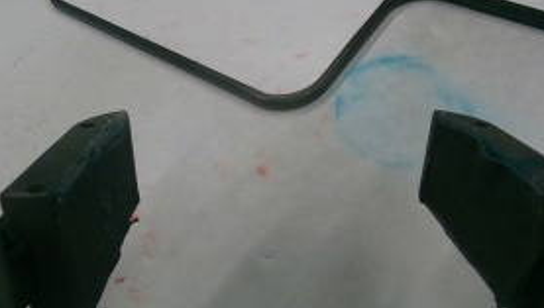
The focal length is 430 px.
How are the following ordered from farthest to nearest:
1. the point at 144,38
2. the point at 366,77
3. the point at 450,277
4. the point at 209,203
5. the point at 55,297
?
the point at 144,38, the point at 366,77, the point at 209,203, the point at 450,277, the point at 55,297

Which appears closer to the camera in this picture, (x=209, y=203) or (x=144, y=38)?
(x=209, y=203)

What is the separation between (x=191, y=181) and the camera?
5.57 inches

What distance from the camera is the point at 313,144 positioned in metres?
0.144

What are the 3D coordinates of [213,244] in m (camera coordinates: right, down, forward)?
(-0.018, 0.028, 0.128)

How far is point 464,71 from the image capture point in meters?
0.153

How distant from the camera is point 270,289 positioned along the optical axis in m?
0.119

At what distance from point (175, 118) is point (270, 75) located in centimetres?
3.8

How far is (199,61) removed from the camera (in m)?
0.168

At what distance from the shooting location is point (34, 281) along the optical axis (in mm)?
73

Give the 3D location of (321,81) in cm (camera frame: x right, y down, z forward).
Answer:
(1.7, -2.6, 15.4)

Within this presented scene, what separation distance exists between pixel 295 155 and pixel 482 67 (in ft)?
0.243

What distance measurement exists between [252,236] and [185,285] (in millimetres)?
24

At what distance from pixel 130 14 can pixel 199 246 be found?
118 millimetres

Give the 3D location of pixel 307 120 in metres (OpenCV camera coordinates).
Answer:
(0.012, -0.012, 0.150)

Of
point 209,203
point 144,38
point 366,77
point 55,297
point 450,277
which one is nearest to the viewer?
point 55,297

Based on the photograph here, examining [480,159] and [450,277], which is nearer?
[480,159]

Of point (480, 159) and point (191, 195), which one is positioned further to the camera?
point (191, 195)

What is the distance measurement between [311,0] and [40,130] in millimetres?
121

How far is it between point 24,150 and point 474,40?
0.174 m

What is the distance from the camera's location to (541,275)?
76 millimetres

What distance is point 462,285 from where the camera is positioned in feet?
0.373

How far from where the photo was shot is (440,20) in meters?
0.168
